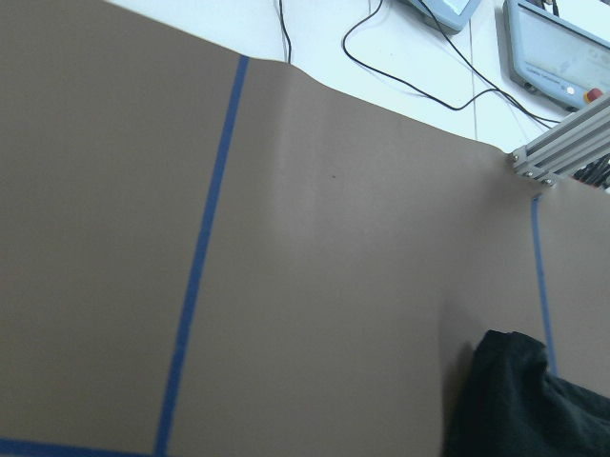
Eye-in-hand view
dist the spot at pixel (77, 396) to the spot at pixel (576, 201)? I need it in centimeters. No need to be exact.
It comes to 63 centimeters.
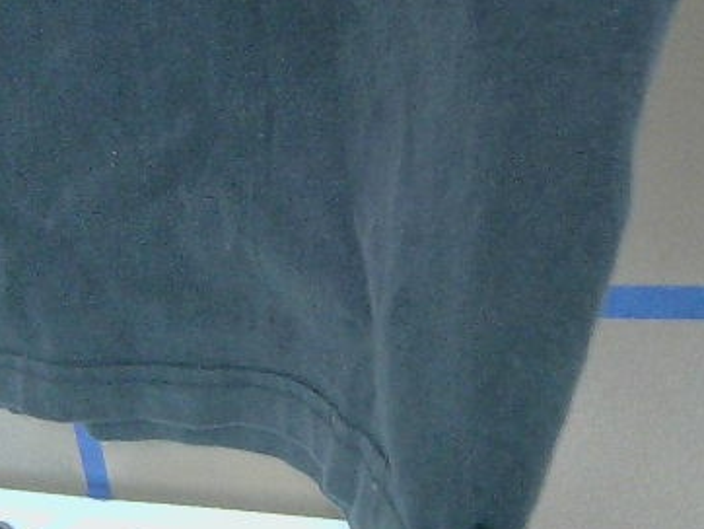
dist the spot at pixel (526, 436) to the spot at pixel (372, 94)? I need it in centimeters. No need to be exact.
It comes to 11 centimeters.
